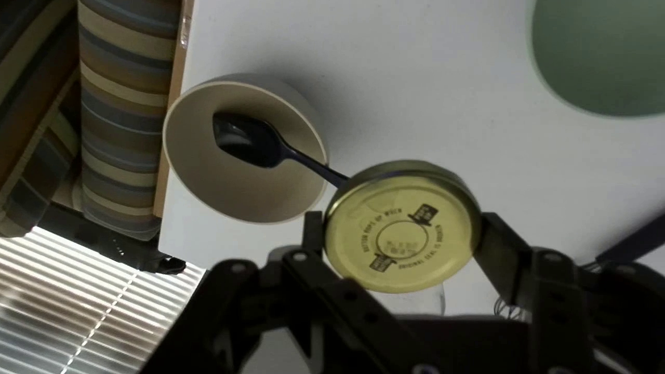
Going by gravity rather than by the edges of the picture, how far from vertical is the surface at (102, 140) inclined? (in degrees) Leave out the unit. 82
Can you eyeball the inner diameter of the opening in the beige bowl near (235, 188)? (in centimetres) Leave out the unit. 13.7
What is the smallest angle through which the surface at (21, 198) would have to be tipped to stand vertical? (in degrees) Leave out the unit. 0
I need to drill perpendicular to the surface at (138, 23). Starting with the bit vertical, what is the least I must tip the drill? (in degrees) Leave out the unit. 15
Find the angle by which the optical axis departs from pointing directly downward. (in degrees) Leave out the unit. 38
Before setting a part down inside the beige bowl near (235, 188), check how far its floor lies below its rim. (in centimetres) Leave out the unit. 5.9
